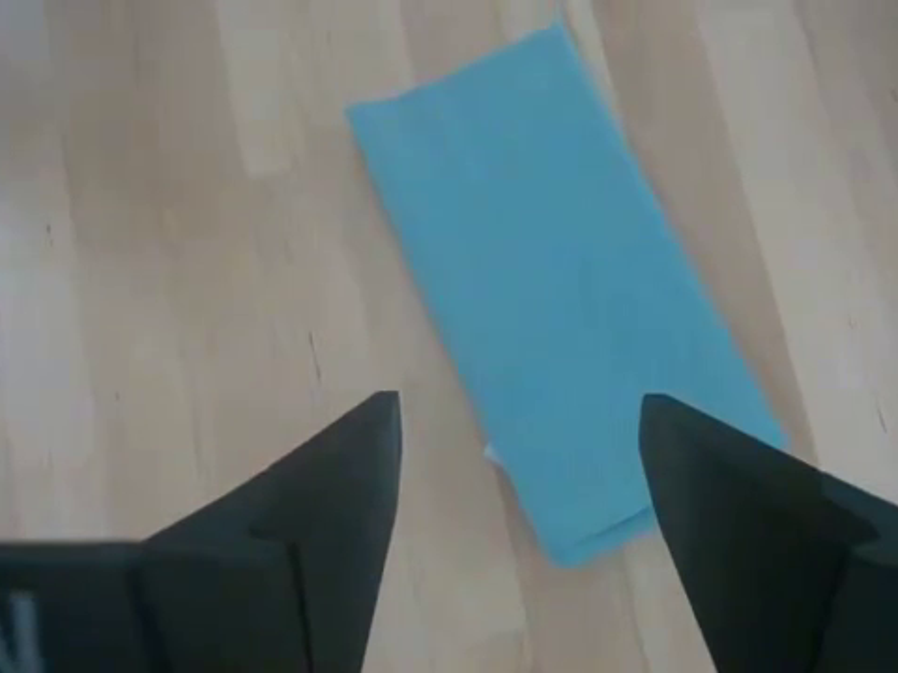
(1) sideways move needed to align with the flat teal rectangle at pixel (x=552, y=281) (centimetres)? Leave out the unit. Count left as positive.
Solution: -3.2
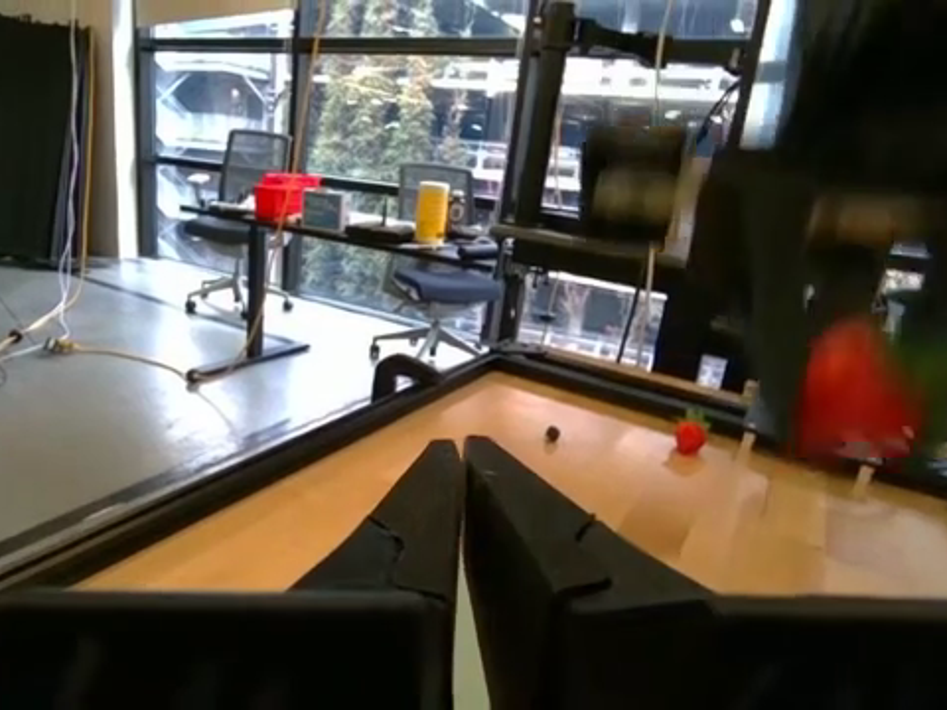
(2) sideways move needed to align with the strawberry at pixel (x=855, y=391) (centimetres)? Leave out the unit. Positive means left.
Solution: -12.3
